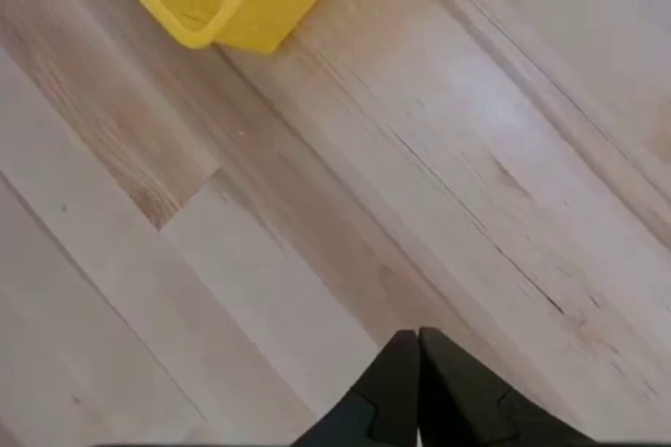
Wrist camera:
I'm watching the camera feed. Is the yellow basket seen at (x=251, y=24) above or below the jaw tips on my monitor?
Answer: In the photo, the yellow basket seen at (x=251, y=24) is above the jaw tips.
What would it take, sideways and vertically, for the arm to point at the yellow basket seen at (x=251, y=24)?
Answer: Lining the jaws up with the yellow basket requires a translation of 5.2 cm to the left and 7.7 cm up.
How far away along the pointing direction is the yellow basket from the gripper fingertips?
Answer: The yellow basket lies ahead of the gripper tips, along the gripper axis, by 9.0 cm.
